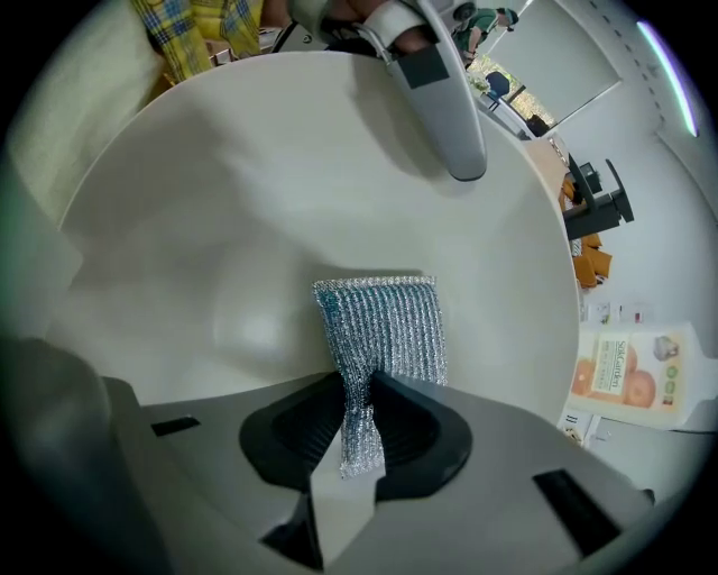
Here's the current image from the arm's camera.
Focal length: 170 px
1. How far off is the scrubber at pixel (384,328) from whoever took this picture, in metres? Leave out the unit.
0.10
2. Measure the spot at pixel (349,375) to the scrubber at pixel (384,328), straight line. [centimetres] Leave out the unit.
4
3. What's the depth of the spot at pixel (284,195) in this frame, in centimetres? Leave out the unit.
9
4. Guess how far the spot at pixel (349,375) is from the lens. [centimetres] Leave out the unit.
10
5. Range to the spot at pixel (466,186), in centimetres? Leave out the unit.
9
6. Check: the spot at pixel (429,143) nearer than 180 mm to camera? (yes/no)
Yes
